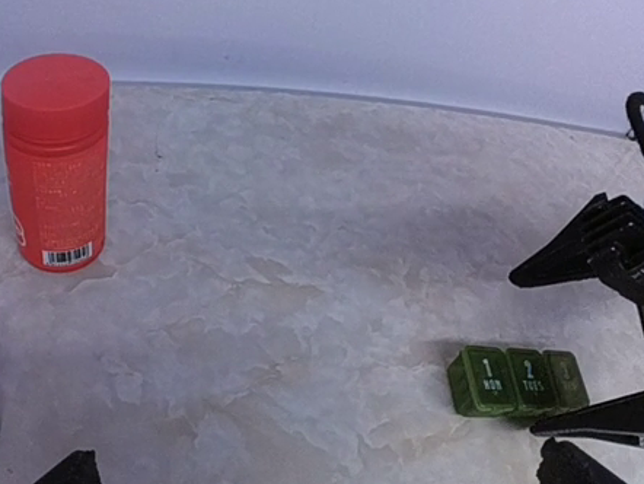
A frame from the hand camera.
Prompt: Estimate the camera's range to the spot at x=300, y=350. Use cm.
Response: 27.4 centimetres

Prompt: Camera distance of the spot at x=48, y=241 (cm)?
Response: 23.7 centimetres

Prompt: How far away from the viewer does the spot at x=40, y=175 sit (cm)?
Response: 20.6 centimetres

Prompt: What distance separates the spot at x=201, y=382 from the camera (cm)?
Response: 24.3 centimetres

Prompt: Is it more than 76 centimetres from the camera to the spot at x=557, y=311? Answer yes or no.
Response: No

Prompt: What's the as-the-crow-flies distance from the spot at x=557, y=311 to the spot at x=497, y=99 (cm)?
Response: 33.8 centimetres

